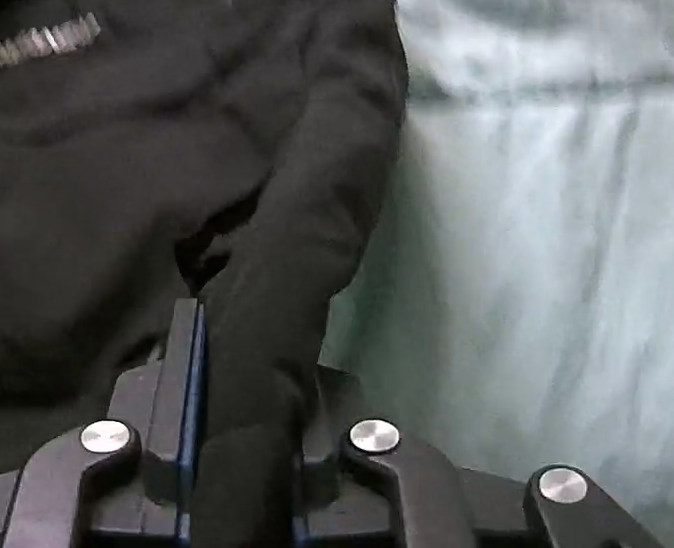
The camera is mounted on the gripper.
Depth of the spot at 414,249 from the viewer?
I'd estimate 22.9 centimeters.
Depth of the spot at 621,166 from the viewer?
I'd estimate 23.0 centimeters.
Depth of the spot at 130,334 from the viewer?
I'd estimate 20.6 centimeters.
